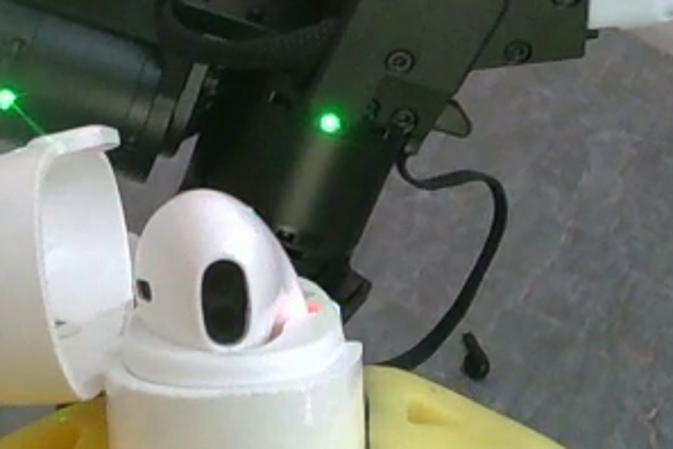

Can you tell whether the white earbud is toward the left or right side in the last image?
left
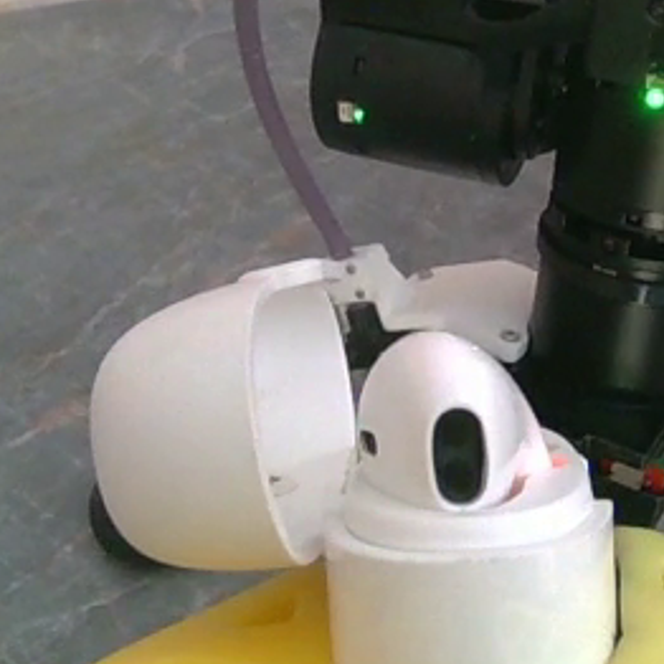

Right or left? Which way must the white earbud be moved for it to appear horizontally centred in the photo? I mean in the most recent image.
left
